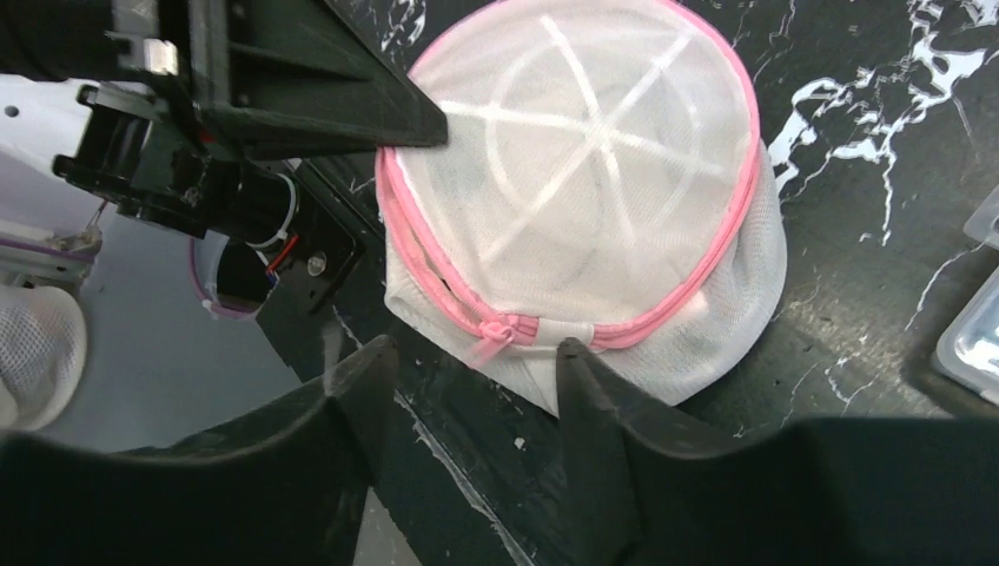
Question: What direction, left or right, puts the gripper in line with the bag at (589, 177)?
Answer: right

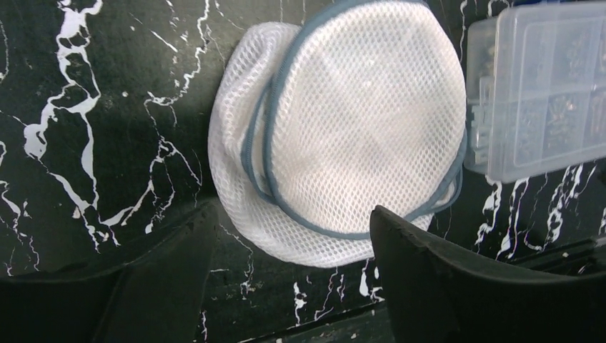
Question: What direction, left or right, puts the gripper in line with the laundry bag at (357, 121)?
Answer: right

